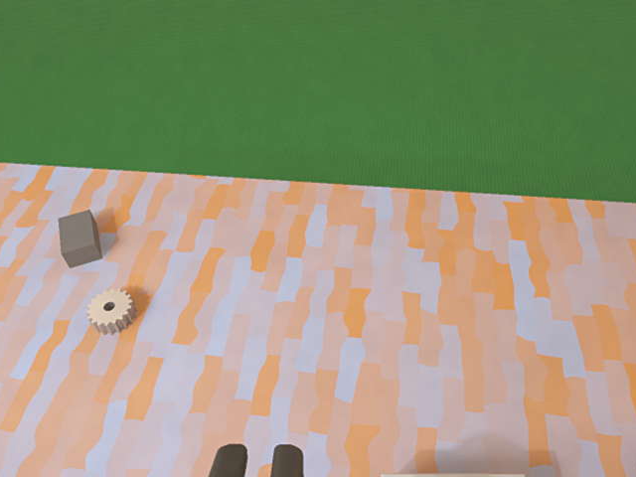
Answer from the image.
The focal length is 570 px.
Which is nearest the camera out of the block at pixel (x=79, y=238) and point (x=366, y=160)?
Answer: Pretty sure it's the block at pixel (x=79, y=238).
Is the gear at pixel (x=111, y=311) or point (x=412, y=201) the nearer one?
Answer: That's the gear at pixel (x=111, y=311).
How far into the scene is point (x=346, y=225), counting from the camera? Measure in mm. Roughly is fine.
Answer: Approximately 583 millimeters.
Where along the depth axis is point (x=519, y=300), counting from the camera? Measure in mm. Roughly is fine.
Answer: It's roughly 511 millimeters from the lens.
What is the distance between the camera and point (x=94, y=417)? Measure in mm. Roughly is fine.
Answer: About 454 millimeters from the camera.
